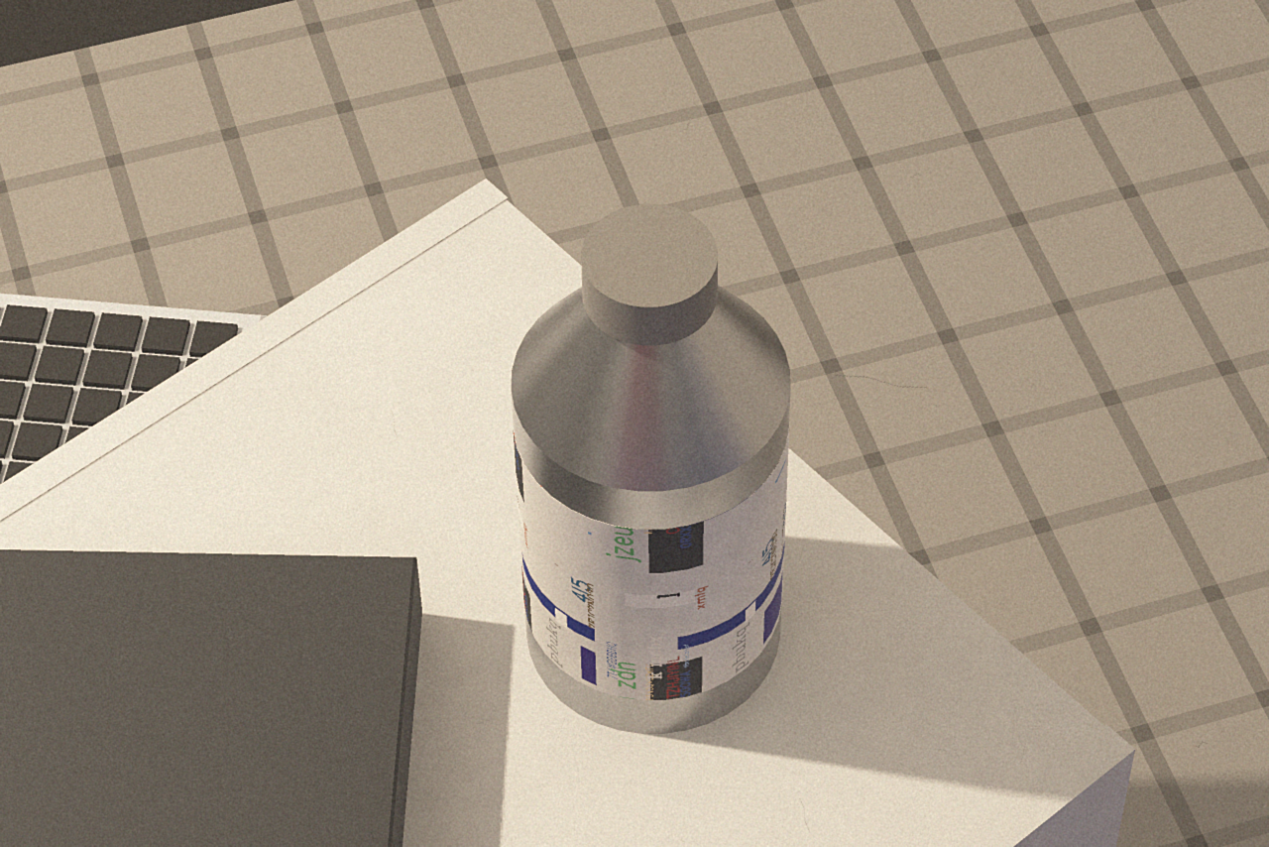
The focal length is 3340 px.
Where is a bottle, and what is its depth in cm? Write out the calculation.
Pixel: (651, 481)
Endpoints: (516, 469), (787, 469)
Apparent size = 787 - 516 = 271 px
Real size ≈ 6.3 cm
Distance = focal length * real size / apparent size = 3340 * 6.3 / 271 = 77.6 cm
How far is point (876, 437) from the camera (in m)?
1.29
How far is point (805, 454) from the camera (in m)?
1.28
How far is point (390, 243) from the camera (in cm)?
92.0
